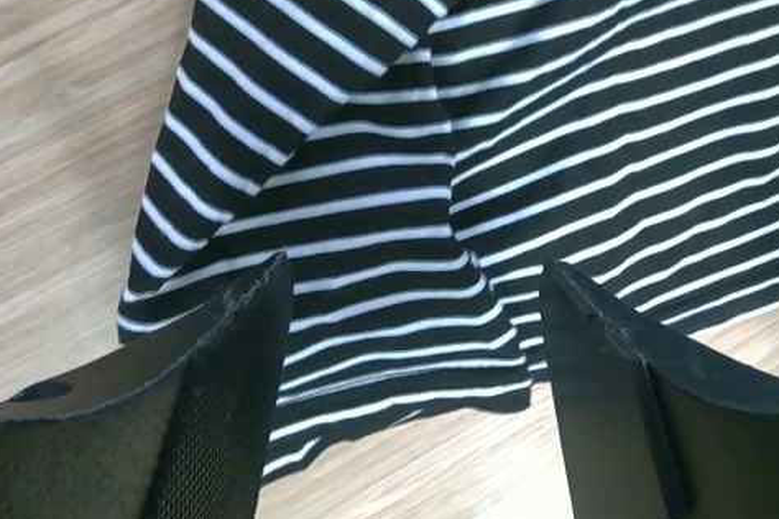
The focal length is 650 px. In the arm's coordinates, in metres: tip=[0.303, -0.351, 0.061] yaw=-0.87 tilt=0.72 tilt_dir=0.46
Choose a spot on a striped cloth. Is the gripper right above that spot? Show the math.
Striped cloth: at (633, 36)
Where the gripper would land: (408, 250)
Error right in the image ≈ 0.070 m
Error up in the image ≈ 0.055 m
Image right, in the arm's axes = (cos(yaw), sin(yaw)) = (cos(-0.87), sin(-0.87)) = (0.645, -0.764)
Image up, in the arm's axes = (-sin(yaw), cos(yaw)) = (0.764, 0.645)
Move = error right × image right + error up × image up = 0.070 × (0.645, -0.764) + 0.055 × (0.764, 0.645) = (0.087, -0.018) m
Target = tip + move = (0.303, -0.351) + (0.087, -0.018) = (0.390, -0.369) m
Distance to move = √(0.087² + (-0.018)²) = 0.089 m
Lined up (within 0.02 m)? 0.089 ≥ 0.02, so no
